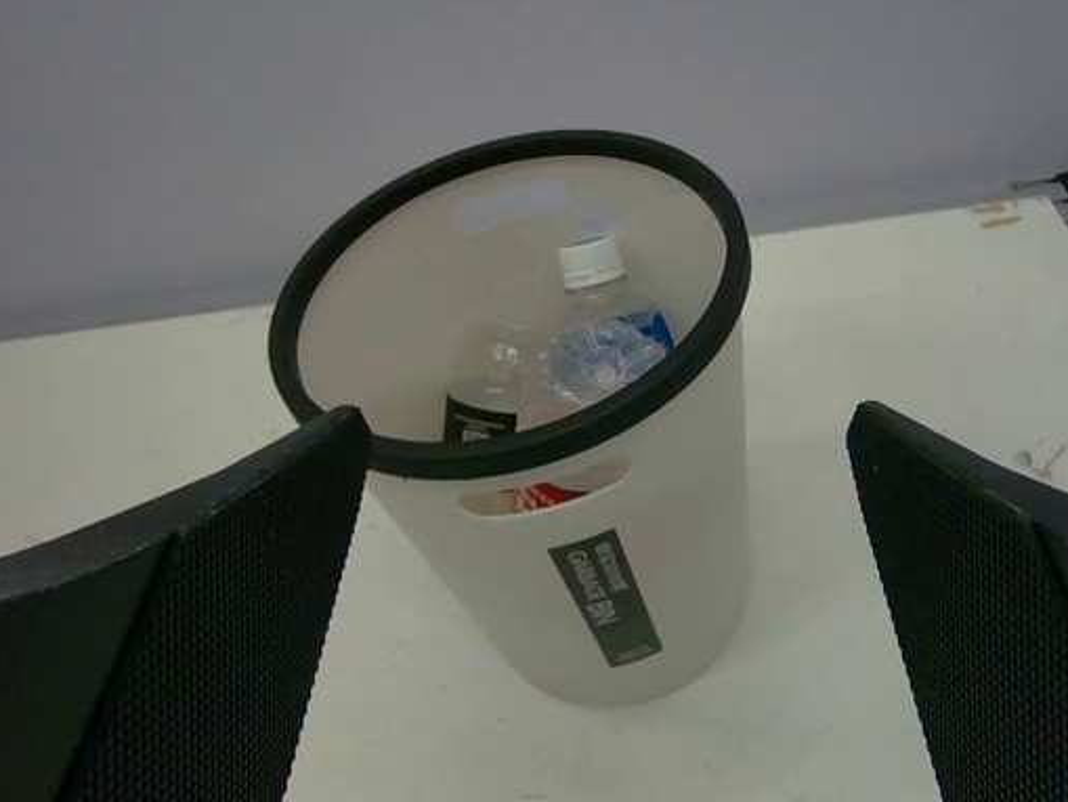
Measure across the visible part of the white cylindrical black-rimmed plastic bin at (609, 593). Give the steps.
Actual span: about 17.0 cm
Edges: (411, 540), (747, 248)
Span in the image = sqrt((747 - 411)^2 + (540 - 248)^2) = 445 px
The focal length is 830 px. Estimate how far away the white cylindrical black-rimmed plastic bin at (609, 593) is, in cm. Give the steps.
Depth = focal length * actual span / span in the image = 830 * 17.0 / 445 = 31.7 cm
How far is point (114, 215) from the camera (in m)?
0.73
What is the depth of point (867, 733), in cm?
40.5
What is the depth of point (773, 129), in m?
0.67
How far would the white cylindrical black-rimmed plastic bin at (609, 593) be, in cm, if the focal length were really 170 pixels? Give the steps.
Depth = focal length * actual span / span in the image = 170 * 17.0 / 445 = 6.5 cm
